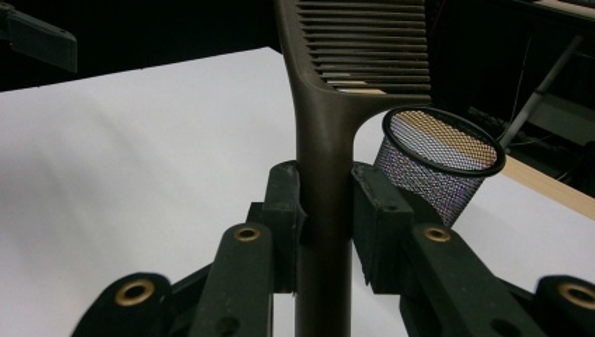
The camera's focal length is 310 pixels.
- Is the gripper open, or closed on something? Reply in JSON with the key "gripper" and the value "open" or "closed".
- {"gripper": "closed"}
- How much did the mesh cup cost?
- I can't tell the cup's price from a photo.
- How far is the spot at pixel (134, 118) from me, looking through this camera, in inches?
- Around 14.1 inches
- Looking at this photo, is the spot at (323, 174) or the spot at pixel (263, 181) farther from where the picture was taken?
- The spot at pixel (263, 181)
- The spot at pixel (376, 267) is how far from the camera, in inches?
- Around 2.9 inches
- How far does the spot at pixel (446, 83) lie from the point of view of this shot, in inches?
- Around 59.4 inches
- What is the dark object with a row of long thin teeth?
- A comb.
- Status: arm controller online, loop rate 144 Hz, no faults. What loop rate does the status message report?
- The reported loop rate is 144 Hz.
